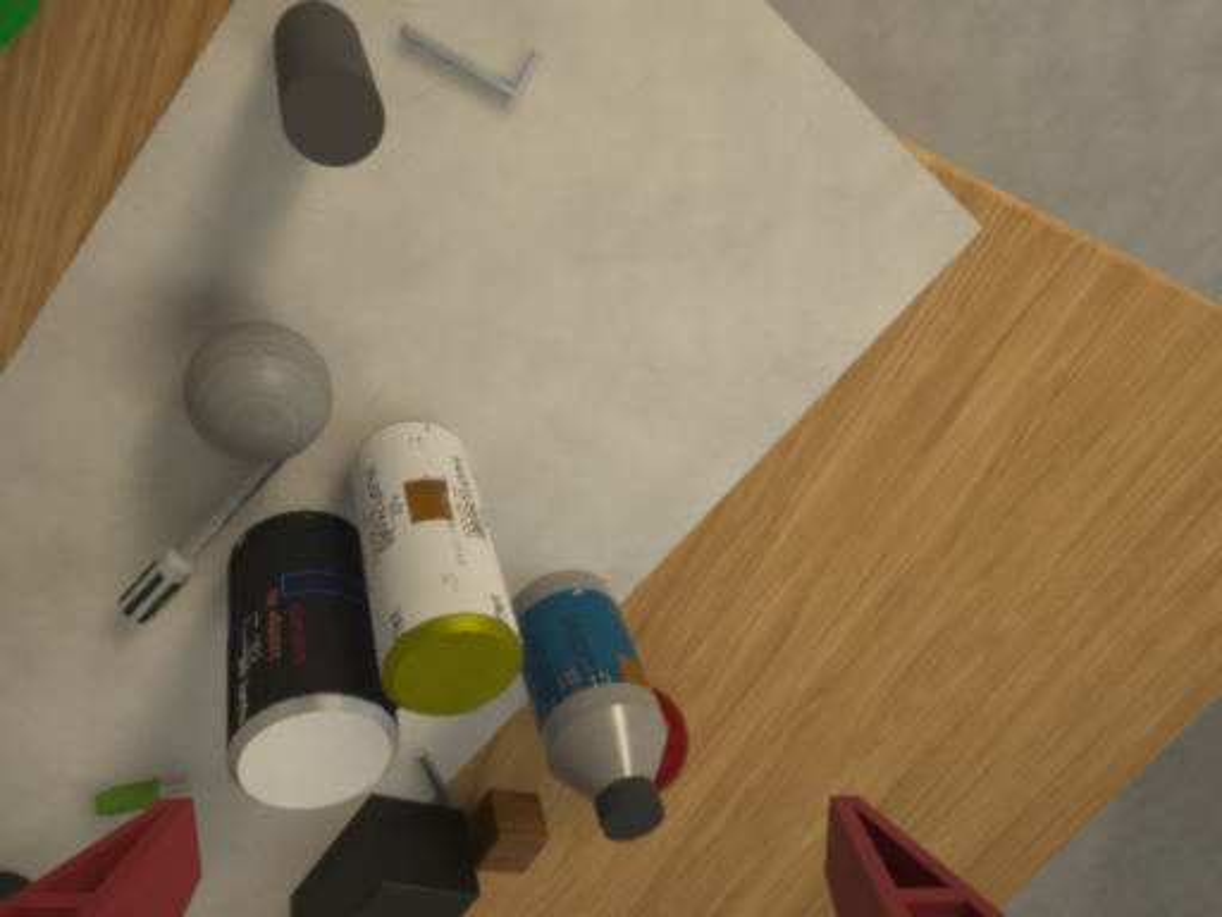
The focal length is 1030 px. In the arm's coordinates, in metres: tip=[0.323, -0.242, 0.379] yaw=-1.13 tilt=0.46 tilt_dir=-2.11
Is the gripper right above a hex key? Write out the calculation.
Hex key: pixel (473, 65)
Going straight down, the gripper lands at: (335, 88)
Gap right in the image ≈ 0.050 m
Gap up in the image ≈ 0.006 m
Image right, in the arm's axes = (cos(yaw), sin(yaw)) = (cos(-1.13), sin(-1.13)) = (0.427, -0.904)
Image up, in the arm's axes = (-sin(yaw), cos(yaw)) = (0.904, 0.427)
Move = gap right × image right + gap up × image up = 0.050 × (0.427, -0.904) + 0.006 × (0.904, 0.427) = (0.027, -0.043) m
New position = tip + move = (0.323, -0.242) + (0.027, -0.043) = (0.350, -0.285) m
Length of the move = √(0.027² + (-0.043)²) = 0.051 m
Lined up (within 0.02 m)? 0.051 ≥ 0.02, so no
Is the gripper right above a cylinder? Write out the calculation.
Cylinder: pixel (325, 87)
Going straight down, the gripper lands at: (335, 88)
Gap right in the image ≈ -0.005 m
Gap up in the image ≈ 0.024 m
Image right, in the arm's axes = (cos(yaw), sin(yaw)) = (cos(-1.13), sin(-1.13)) = (0.427, -0.904)
Image up, in the arm's axes = (-sin(yaw), cos(yaw)) = (0.904, 0.427)
Move = gap right × image right + gap up × image up = -0.005 × (0.427, -0.904) + 0.024 × (0.904, 0.427) = (0.020, 0.015) m
New position = tip + move = (0.323, -0.242) + (0.020, 0.015) = (0.343, -0.227) m
Length of the move = √(0.020² + 0.015²) = 0.025 m
Lined up (within 0.02 m)? 0.025 ≥ 0.02, so no
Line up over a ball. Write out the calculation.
Ball: pixel (258, 392)
Going straight down, the gripper lands at: (335, 88)
Gap right in the image ≈ -0.044 m
Gap up in the image ≈ -0.092 m
Image right, in the arm's axes = (cos(yaw), sin(yaw)) = (cos(-1.13), sin(-1.13)) = (0.427, -0.904)
Image up, in the arm's axes = (-sin(yaw), cos(yaw)) = (0.904, 0.427)
Move = gap right × image right + gap up × image up = -0.044 × (0.427, -0.904) + (-0.092) × (0.904, 0.427) = (-0.102, 0.000) m
New position = tip + move = (0.323, -0.242) + (-0.102, 0.000) = (0.221, -0.242) m
Length of the move = √((-0.102)² + 0.000²) = 0.102 m
Lined up to begin with (within 0.02 m)? 0.102 ≥ 0.02, so no
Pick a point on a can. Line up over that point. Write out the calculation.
Can: pixel (430, 574)
Going straight down, the gripper lands at: (335, 88)
Gap right in the image ≈ 0.006 m
Gap up in the image ≈ -0.147 m
Image right, in the arm's axes = (cos(yaw), sin(yaw)) = (cos(-1.13), sin(-1.13)) = (0.427, -0.904)
Image up, in the arm's axes = (-sin(yaw), cos(yaw)) = (0.904, 0.427)
Move = gap right × image right + gap up × image up = 0.006 × (0.427, -0.904) + (-0.147) × (0.904, 0.427) = (-0.130, -0.068) m
New position = tip + move = (0.323, -0.242) + (-0.130, -0.068) = (0.193, -0.310) m
Length of the move = √((-0.130)² + (-0.068)²) = 0.147 m
Lined up to begin with (within 0.02 m)? 0.147 ≥ 0.02, so no
